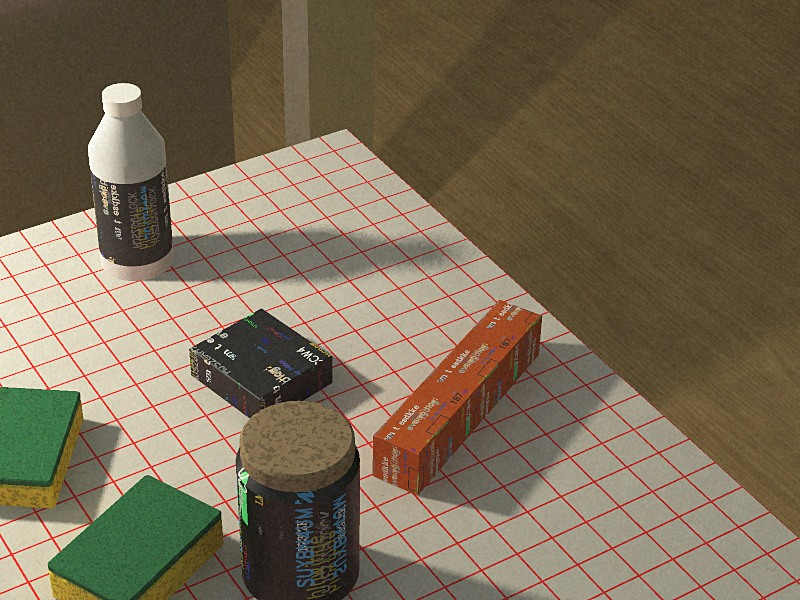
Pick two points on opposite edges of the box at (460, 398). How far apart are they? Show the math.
Physical size ≈ 5.3 cm
Endpoints: (432, 373), (483, 418)
Apparent size = √((483 - 432)² + (418 - 373)²) = 68 px
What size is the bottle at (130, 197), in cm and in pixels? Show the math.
Physical size ≈ 16.7 cm
Endpoints: (120, 83), (138, 280)
Apparent size = √((138 - 120)² + (280 - 83)²) = 198 px
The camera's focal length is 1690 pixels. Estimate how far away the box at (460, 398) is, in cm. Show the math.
Distance from the camera = focal length × physical size / apparent size = 1690 × 5.3 / 68 = 131.7 cm
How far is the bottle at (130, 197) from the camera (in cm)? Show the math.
Distance from the camera = focal length × physical size / apparent size = 1690 × 16.7 / 198 = 142.5 cm
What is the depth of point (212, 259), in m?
1.42
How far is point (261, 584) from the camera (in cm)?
110.0
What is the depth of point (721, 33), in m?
3.67
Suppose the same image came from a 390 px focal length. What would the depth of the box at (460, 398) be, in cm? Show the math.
Distance from the camera = focal length × physical size / apparent size = 390 × 5.3 / 68 = 30.4 cm
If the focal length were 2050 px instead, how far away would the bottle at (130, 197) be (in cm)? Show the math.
Distance from the camera = focal length × physical size / apparent size = 2050 × 16.7 / 198 = 172.9 cm
